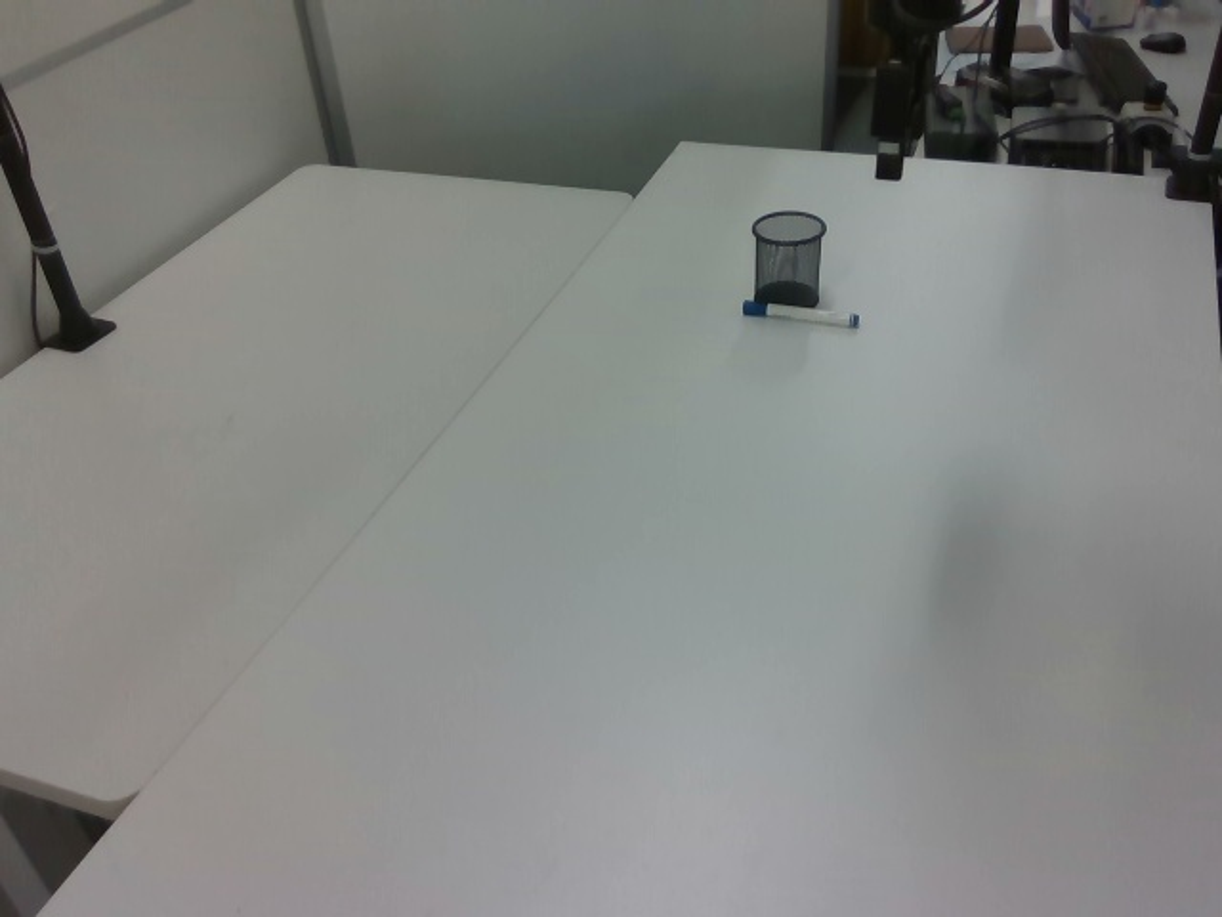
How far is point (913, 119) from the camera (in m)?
1.024
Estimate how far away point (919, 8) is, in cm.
89.3
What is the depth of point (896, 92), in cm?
90.3
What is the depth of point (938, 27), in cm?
90.3
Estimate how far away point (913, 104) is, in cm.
93.1
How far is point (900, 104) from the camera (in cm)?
90.6
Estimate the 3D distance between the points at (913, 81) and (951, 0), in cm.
6.5
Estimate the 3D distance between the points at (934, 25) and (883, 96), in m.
0.066
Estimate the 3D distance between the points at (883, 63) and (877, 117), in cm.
4.0
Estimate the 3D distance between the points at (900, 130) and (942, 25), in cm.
8.4
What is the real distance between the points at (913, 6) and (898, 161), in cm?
12.0
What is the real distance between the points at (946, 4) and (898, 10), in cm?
3.6
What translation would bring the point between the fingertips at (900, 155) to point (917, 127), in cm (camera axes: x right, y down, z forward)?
2.1, -3.1, 2.3
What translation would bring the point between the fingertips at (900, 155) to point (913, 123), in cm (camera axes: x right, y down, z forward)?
1.7, -3.4, 2.2
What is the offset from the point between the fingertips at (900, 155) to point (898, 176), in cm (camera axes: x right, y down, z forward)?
-1.1, 2.8, -4.0
